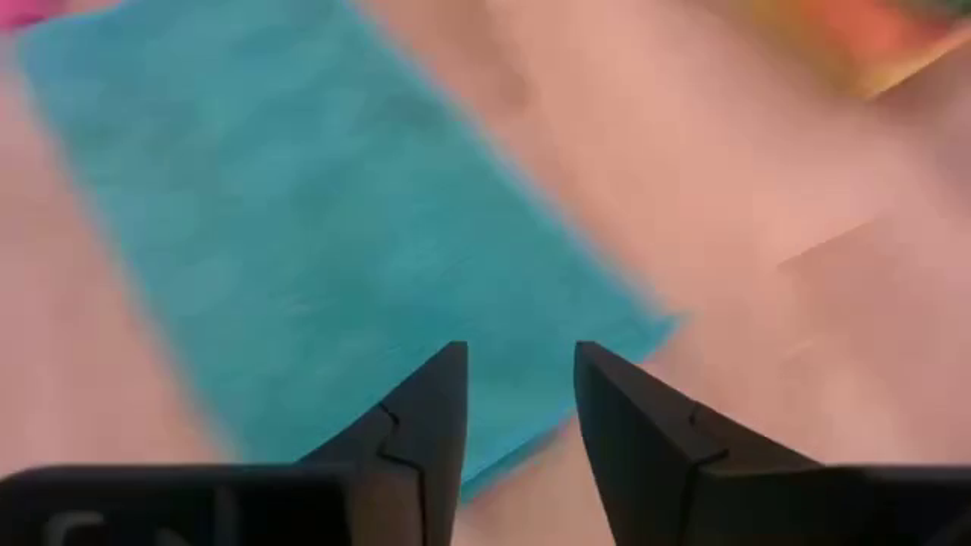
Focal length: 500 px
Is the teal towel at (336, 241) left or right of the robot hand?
left
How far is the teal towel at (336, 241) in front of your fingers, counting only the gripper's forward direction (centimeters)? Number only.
9.8
